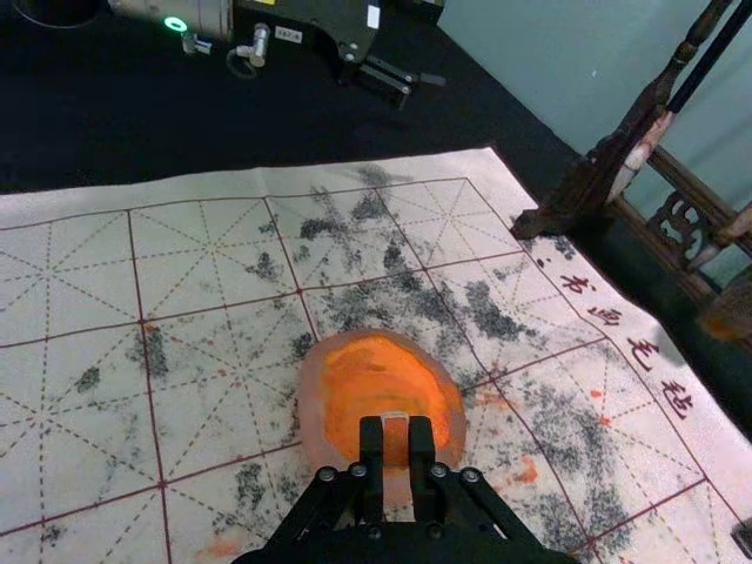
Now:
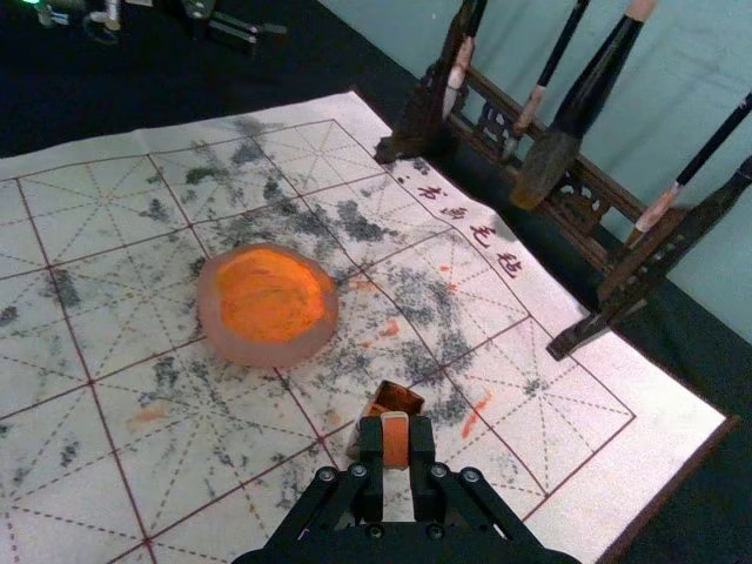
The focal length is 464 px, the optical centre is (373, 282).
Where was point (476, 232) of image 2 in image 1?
[635, 347]
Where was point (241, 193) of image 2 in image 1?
[359, 256]
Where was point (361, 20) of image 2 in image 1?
[502, 68]
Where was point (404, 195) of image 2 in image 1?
[545, 283]
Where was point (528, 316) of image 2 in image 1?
[703, 479]
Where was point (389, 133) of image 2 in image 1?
[532, 204]
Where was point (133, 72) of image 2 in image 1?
[261, 103]
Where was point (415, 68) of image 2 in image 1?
[563, 129]
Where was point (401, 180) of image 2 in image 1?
[541, 263]
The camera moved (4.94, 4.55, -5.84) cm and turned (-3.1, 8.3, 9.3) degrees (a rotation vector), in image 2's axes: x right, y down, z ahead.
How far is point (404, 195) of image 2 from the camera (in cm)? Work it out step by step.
Match in image 1: (545, 283)
Lens distortion: small
Corrected for the turn = (545, 283) rotated by (3.1, -8.3, -9.3) degrees = (469, 237)
Disparity in x = 469 − 404 = 65 px
Pixels from centre = 469 − 373 = 96 px
Depth = (focal length × move right − pixels from centre × move ahead) / disparity = (464 × 4.94 − 96 × (-5.84)) / 65 = (2292.16 − (-560.64)) / 65 = 2852.8 / 65 = 43.9 cm
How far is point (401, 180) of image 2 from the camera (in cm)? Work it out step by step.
Match in image 1: (541, 263)
Lens distortion: small
Corrected for the turn = (541, 263) rotated by (3.1, -8.3, -9.3) degrees = (462, 218)
Disparity in x = 462 − 401 = 61 px
Pixels from centre = 462 − 373 = 89 px
Depth = (focal length × move right − pixels from centre × move ahead) / disparity = (464 × 4.94 − 89 × (-5.84)) / 61 = (2292.16 − (-519.76)) / 61 = 2811.92 / 61 = 46.1 cm
